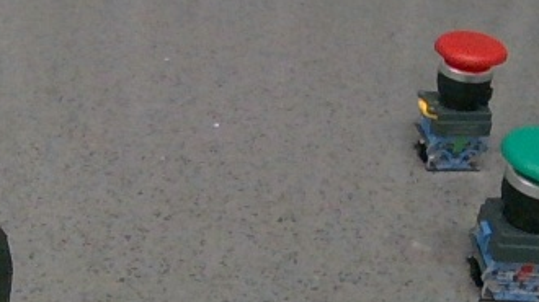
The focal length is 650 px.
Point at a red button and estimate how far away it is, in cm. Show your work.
Location: (467, 49)
Opposite edges: (438, 52), (507, 52)
Span in the image = 507 - 438 = 69 px
True span ≈ 3.6 cm
Distance = focal length · true span / span in the image = 650 · 3.6 / 69 = 33.9 cm
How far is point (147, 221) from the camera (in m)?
0.343
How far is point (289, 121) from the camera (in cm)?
43.3
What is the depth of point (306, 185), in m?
0.371
